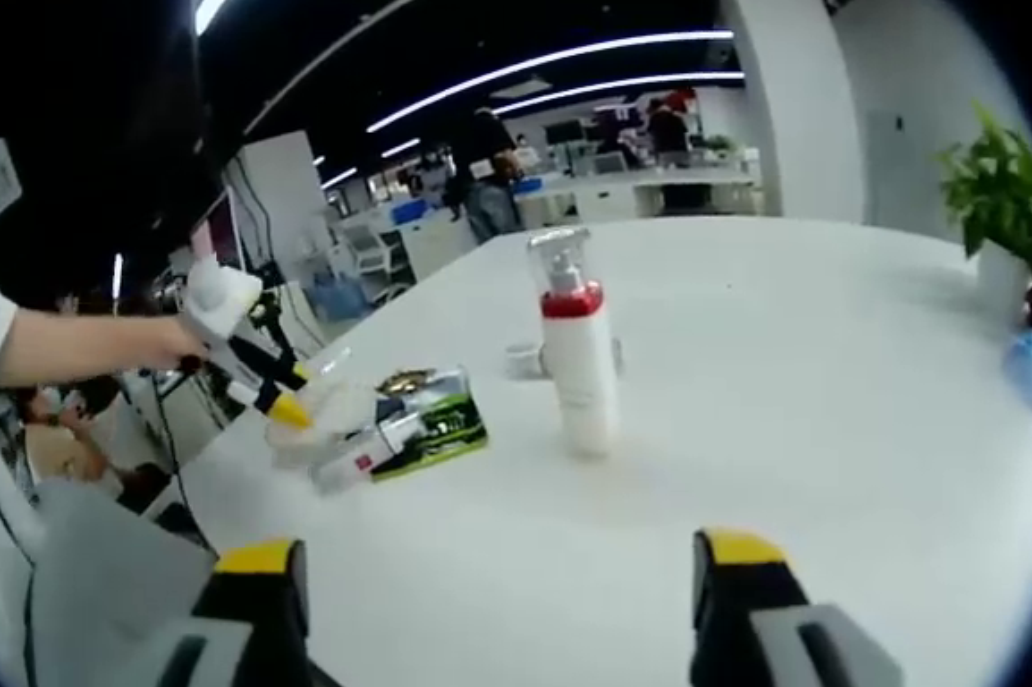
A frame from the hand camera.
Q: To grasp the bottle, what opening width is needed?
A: Edge to edge, the bottle spans 1.7 inches.
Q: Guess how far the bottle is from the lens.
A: The distance from the camera to the bottle is 8.9 inches.
